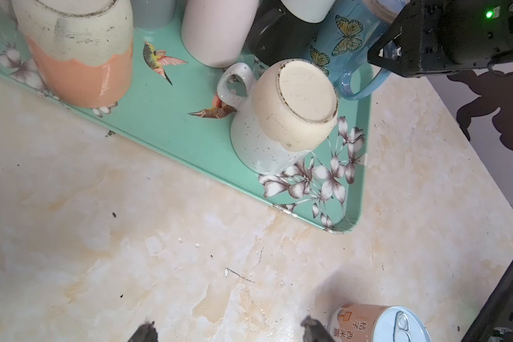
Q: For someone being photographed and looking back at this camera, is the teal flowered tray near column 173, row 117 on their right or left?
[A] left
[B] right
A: [B] right
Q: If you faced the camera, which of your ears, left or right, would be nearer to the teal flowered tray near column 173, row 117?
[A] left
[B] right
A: [B] right
